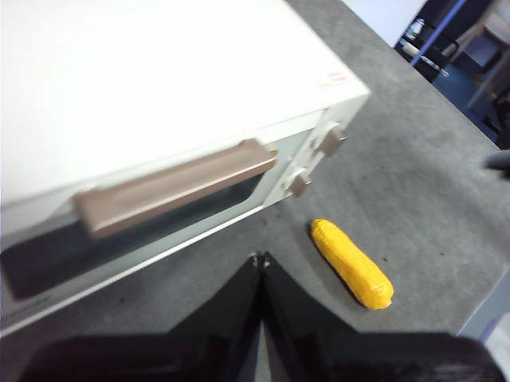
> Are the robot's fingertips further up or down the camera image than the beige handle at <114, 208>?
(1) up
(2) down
2
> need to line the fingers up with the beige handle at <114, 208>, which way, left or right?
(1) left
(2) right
1
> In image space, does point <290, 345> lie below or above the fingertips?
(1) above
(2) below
2
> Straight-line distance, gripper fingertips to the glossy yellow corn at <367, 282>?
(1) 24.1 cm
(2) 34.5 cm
2
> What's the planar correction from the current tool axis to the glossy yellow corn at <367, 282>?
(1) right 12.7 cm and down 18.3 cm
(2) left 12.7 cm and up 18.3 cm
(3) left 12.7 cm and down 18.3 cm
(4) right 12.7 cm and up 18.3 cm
1
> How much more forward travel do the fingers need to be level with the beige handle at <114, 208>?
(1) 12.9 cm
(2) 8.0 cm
2
